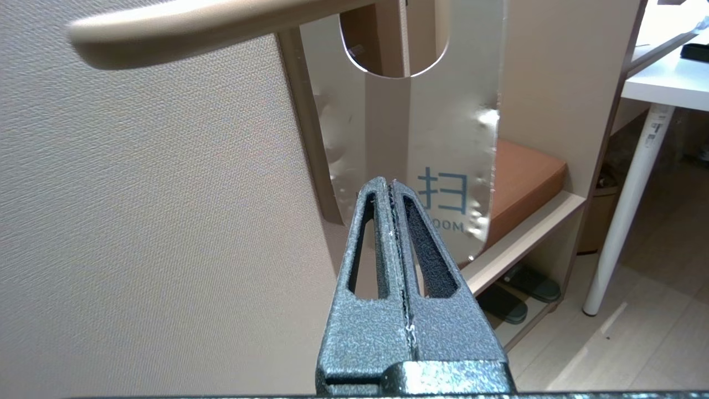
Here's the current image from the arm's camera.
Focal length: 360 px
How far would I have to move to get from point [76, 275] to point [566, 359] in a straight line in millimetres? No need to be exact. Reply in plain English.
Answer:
Roughly 1155 millimeters in a straight line.
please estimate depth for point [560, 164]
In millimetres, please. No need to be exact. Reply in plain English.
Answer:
The camera is 864 millimeters from point [560, 164].
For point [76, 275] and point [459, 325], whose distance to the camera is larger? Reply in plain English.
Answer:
Looks like point [76, 275].
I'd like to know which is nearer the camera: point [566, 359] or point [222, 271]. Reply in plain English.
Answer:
Closer: point [222, 271]
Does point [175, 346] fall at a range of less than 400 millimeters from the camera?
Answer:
Yes.
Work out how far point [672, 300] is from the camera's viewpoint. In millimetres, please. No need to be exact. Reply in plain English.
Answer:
It's about 1070 millimeters away.
